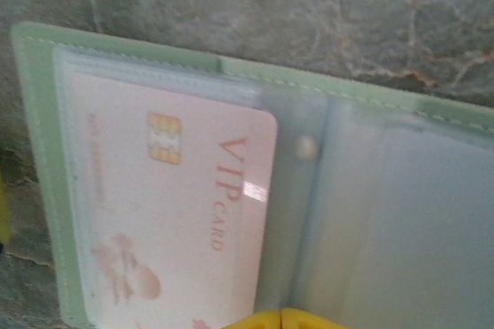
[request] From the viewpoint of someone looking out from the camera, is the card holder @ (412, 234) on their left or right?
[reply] Right.
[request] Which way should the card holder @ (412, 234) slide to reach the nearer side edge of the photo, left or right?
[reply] Right.
